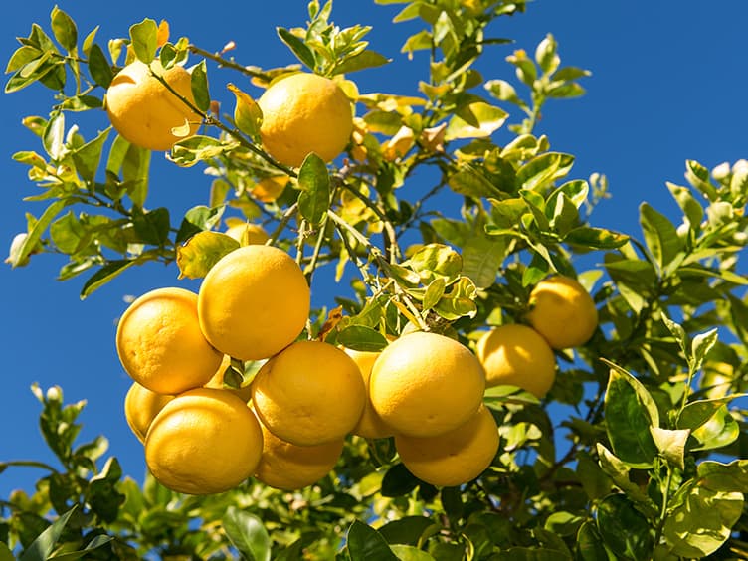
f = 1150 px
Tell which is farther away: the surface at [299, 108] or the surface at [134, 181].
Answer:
the surface at [134, 181]
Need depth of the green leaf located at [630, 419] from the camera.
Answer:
~102.4 cm
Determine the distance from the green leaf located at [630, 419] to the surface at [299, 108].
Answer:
~40.6 cm
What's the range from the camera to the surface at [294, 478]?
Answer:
~101.5 cm
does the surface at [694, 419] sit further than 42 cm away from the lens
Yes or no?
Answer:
yes
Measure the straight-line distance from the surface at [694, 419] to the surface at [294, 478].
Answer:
~35.7 cm
